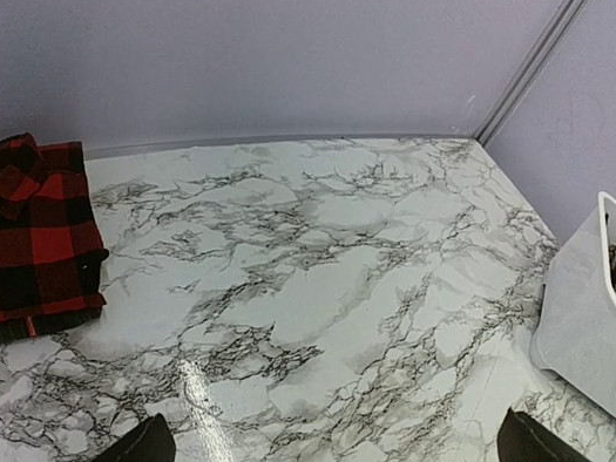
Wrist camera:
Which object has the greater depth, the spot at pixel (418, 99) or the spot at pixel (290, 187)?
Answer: the spot at pixel (418, 99)
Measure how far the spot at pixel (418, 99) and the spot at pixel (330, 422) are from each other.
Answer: about 56.2 cm
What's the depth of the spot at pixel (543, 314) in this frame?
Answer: about 48.8 cm
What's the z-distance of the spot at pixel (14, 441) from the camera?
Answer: about 24.4 cm
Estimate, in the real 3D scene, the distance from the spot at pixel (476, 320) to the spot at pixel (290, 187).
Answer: about 30.8 cm
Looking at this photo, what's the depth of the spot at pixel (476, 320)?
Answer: about 47.8 cm
